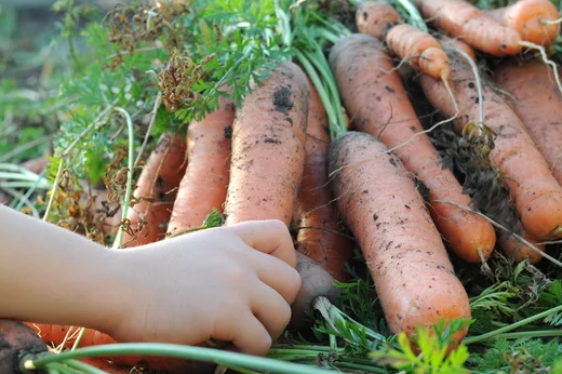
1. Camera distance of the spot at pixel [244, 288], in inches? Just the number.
18.8
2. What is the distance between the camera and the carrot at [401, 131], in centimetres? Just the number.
60.4
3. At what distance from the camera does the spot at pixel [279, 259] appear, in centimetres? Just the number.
50.3
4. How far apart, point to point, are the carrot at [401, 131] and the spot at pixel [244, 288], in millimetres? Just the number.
172
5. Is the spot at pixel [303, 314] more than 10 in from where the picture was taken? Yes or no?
Yes.
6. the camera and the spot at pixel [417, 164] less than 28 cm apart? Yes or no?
No.
